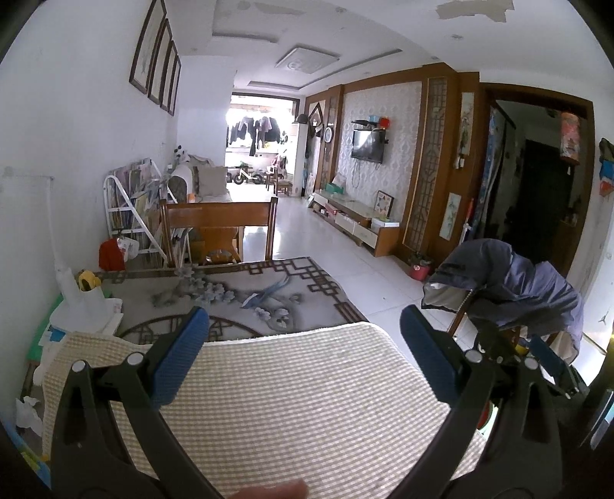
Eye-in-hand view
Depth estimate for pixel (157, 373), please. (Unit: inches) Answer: Close to 2.5 in.
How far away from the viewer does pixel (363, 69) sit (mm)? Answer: Somewhere near 2629 mm.
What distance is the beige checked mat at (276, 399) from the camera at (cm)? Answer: It's roughly 33.5 cm from the lens.
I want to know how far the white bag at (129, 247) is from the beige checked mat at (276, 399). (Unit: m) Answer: About 0.957 m, straight-line.
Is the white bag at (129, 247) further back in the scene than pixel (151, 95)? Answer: No.
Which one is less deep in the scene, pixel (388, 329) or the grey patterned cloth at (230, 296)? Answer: Pretty sure it's the grey patterned cloth at (230, 296).
